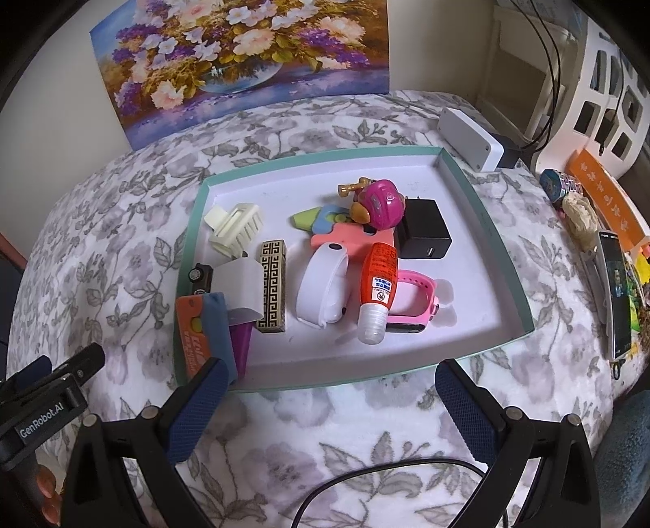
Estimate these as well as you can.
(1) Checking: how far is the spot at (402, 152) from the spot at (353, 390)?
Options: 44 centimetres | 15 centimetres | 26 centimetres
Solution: 26 centimetres
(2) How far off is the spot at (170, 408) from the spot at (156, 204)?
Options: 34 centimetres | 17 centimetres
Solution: 34 centimetres
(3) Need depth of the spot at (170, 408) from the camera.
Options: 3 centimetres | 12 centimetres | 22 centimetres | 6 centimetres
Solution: 6 centimetres
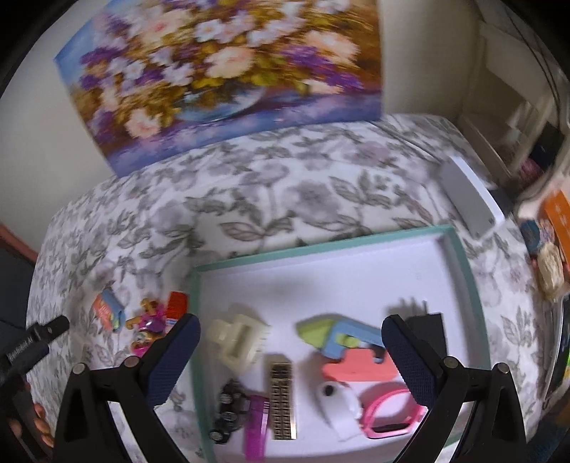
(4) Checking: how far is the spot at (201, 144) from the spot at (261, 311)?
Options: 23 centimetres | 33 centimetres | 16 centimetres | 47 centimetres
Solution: 33 centimetres
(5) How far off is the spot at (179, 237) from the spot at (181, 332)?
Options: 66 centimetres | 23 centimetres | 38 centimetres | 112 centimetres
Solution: 23 centimetres
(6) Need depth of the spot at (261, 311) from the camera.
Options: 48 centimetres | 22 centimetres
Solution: 22 centimetres
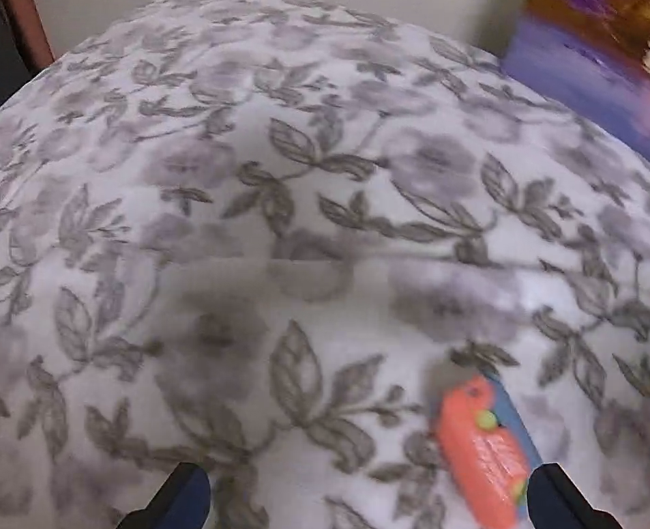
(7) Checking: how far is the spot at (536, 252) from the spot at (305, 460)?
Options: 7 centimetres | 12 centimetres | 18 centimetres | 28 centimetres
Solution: 18 centimetres
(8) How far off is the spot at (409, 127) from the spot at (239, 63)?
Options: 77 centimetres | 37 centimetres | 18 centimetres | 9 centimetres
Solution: 18 centimetres
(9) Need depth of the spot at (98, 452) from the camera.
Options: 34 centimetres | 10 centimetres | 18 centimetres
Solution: 18 centimetres
